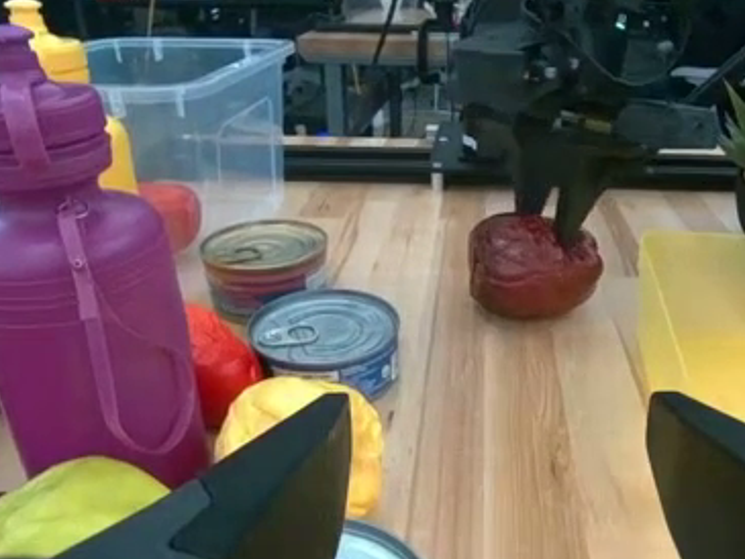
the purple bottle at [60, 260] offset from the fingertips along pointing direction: 0.107 metres.
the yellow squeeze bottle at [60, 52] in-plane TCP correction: 0.214 metres to the left; 0.057 metres up.
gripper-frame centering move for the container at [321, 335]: 0.084 metres to the left; 0.094 metres down.
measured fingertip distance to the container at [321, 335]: 0.275 metres.
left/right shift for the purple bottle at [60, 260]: 0.138 metres to the left.
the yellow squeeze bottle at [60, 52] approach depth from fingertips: 0.264 metres.
